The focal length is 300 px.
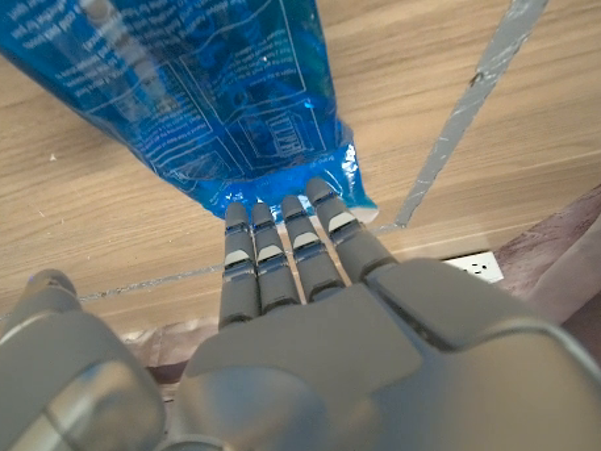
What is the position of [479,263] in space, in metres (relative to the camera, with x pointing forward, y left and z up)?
(0.529, -0.286, -0.059)

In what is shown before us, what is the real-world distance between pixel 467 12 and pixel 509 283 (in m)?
0.56

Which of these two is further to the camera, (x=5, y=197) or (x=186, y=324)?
(x=186, y=324)

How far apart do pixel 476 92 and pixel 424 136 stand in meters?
0.03

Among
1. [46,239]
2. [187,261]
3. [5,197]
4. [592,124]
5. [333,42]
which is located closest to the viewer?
[333,42]

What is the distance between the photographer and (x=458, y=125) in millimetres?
213

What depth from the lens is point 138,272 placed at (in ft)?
1.02

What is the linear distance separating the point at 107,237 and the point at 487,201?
0.38 m

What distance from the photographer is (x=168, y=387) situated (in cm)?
52.7

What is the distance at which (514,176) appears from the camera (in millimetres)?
302

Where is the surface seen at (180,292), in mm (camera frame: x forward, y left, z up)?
(405, 175, -90)

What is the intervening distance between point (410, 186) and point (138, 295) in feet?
1.17

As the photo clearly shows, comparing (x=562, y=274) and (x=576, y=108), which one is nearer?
(x=576, y=108)

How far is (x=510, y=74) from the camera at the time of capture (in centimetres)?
18.4

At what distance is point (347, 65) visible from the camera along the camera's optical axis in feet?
0.49

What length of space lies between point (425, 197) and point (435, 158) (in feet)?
0.21

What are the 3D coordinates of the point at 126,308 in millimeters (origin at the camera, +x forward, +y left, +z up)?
(422, 272, -119)

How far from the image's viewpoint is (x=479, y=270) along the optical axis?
1.727 feet

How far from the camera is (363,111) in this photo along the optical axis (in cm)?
17.9

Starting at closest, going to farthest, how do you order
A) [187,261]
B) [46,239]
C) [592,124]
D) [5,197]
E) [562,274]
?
[5,197]
[46,239]
[592,124]
[187,261]
[562,274]

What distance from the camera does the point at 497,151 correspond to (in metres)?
0.26

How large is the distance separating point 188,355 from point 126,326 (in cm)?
13.1
